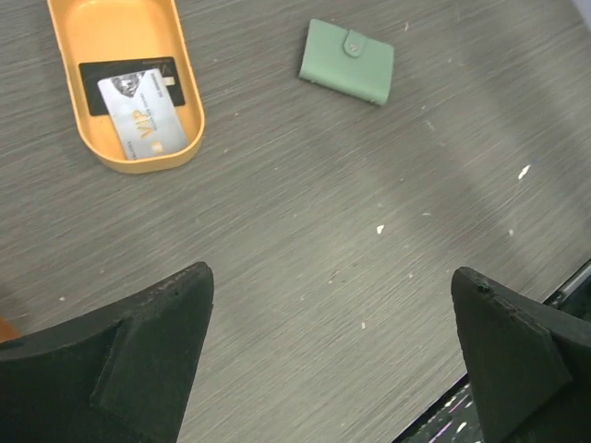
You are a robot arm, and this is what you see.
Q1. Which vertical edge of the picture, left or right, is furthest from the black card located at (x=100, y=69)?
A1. Right.

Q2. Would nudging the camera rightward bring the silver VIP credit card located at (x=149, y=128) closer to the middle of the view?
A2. No.

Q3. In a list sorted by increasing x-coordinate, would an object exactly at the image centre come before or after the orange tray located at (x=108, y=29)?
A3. After.

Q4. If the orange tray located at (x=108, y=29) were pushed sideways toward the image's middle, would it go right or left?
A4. Right.

